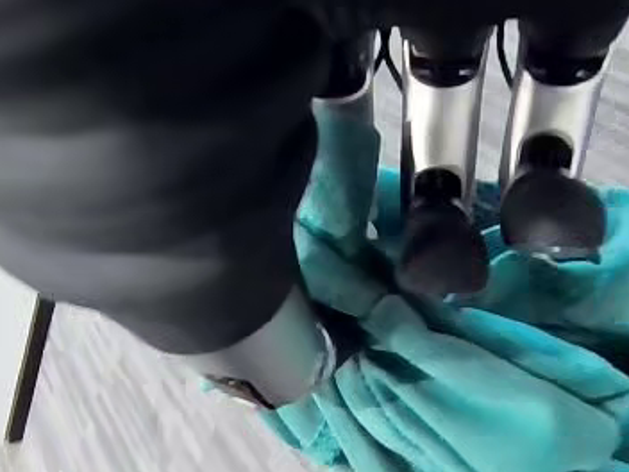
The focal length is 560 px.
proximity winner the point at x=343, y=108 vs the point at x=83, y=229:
point at x=83, y=229
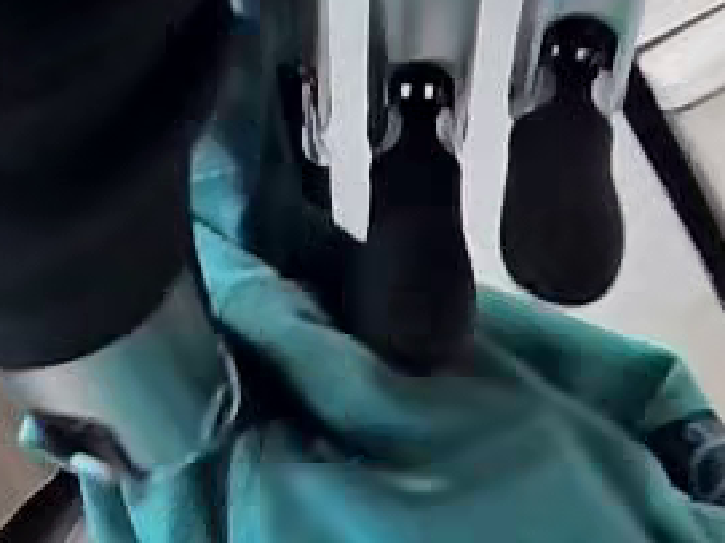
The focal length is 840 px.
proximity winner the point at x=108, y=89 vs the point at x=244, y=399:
point at x=108, y=89
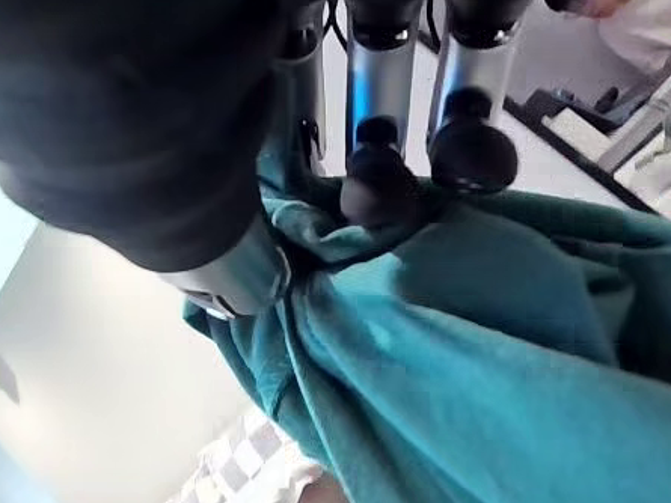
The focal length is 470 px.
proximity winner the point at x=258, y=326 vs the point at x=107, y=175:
point at x=107, y=175
